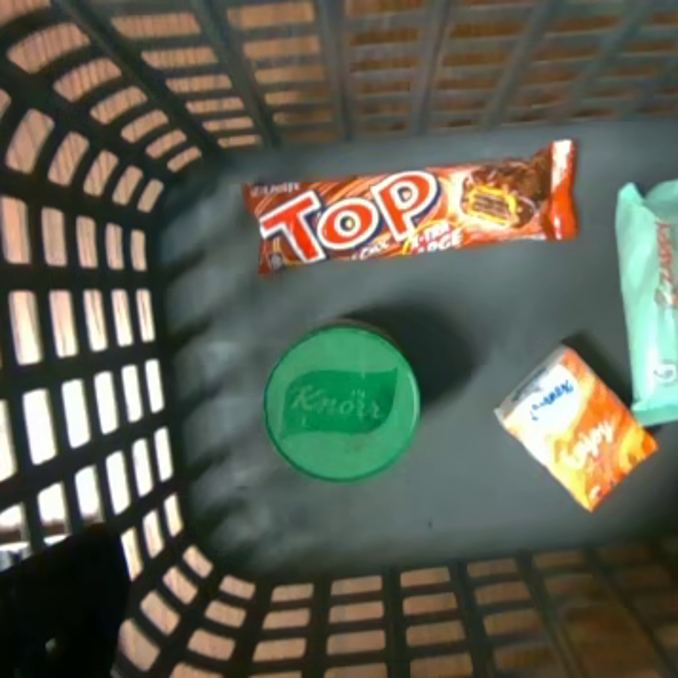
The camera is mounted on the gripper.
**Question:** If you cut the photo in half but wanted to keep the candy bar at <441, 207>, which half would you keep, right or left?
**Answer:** right

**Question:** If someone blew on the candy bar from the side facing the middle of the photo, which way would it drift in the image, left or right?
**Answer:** right

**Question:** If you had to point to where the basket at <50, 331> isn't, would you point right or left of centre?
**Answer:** right

